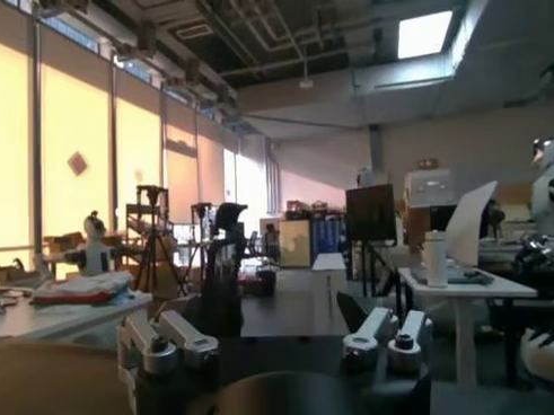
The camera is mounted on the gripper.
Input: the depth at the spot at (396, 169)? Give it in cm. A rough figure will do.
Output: roughly 809 cm
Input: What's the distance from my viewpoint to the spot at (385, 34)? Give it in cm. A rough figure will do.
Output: roughly 588 cm
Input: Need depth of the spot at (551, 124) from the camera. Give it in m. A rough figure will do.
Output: roughly 7.46 m
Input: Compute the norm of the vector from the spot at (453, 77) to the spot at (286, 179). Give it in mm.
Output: roughly 3813 mm
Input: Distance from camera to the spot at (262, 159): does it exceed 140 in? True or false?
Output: true
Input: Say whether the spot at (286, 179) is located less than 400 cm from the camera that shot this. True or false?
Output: false
